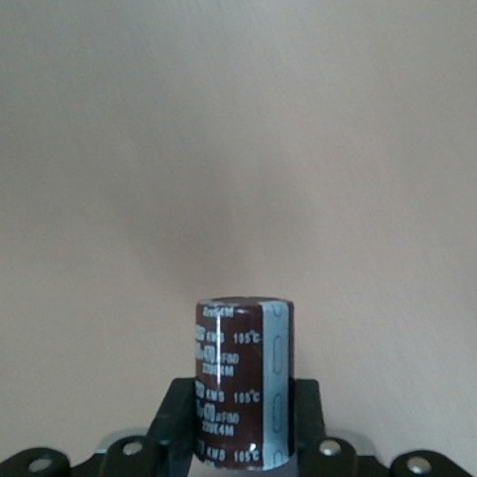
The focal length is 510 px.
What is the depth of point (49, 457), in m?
0.111
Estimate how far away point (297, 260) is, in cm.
23.4
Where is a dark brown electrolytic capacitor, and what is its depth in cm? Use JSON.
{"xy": [243, 374], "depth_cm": 13.7}
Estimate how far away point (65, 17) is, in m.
0.227
